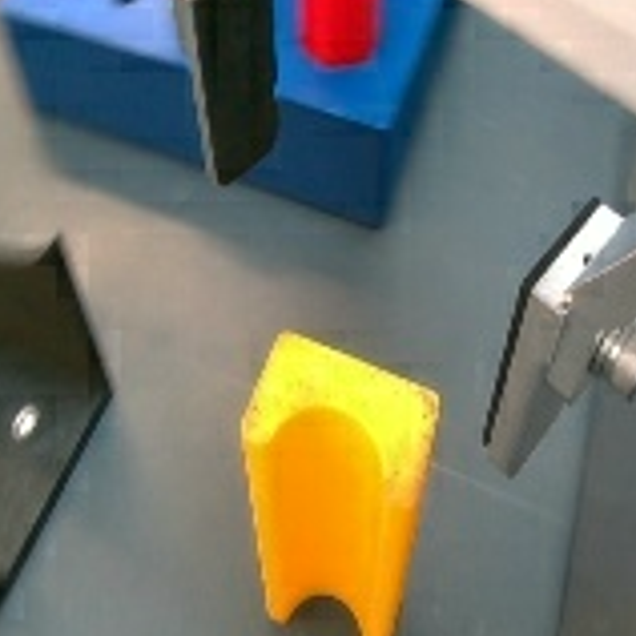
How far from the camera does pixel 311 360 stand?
6.86 inches

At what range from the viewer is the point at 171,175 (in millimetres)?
367

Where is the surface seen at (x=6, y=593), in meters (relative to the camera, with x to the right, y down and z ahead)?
(-0.124, 0.082, 0.245)

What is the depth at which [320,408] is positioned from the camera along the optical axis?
6.59 inches

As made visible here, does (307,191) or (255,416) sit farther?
(307,191)

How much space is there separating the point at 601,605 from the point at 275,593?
11.8 centimetres

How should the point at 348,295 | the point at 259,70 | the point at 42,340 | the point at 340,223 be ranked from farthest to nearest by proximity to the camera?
the point at 340,223, the point at 348,295, the point at 42,340, the point at 259,70

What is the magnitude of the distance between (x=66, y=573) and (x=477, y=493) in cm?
17.2

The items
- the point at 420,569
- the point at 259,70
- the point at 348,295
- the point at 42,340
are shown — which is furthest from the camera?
the point at 348,295

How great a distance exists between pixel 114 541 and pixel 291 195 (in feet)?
0.555

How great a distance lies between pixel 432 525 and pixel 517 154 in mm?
191

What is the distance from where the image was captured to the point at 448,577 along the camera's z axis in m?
0.246

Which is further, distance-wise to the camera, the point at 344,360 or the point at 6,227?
the point at 6,227

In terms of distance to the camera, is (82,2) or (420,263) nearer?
(420,263)

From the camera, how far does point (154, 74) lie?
0.342m

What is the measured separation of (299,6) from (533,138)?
0.148 metres

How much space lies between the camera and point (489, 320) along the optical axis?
1.021 ft

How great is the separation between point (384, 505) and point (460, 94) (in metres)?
0.291

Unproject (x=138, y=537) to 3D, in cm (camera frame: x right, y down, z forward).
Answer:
(-7.4, 6.8, 25.7)

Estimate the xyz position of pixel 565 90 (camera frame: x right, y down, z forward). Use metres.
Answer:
(0.157, -0.108, 0.403)

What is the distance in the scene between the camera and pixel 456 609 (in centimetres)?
23.9

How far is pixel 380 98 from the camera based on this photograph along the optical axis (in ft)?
1.036

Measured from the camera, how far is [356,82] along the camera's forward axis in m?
0.322
